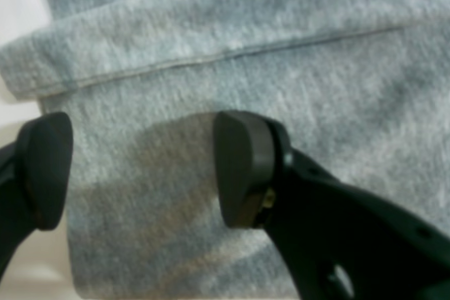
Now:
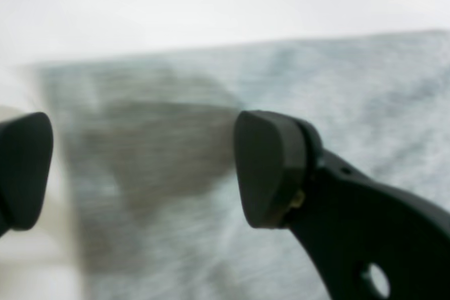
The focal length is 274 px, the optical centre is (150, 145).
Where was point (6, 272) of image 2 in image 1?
out of view
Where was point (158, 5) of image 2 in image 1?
out of view
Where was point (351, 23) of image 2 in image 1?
out of view
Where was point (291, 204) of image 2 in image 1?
on the gripper
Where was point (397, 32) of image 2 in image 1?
out of view
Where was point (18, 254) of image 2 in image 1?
out of view
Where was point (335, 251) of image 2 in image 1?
on the gripper
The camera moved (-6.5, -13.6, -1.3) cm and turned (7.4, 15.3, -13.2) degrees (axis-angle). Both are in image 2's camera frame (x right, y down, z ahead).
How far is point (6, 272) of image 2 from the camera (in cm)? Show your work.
Same point in image 1: out of view, so can't triangulate
Depth by eye ≈ 15.1 cm
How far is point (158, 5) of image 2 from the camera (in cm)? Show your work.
Same point in image 1: out of view, so can't triangulate
Depth by eye ≈ 14.4 cm
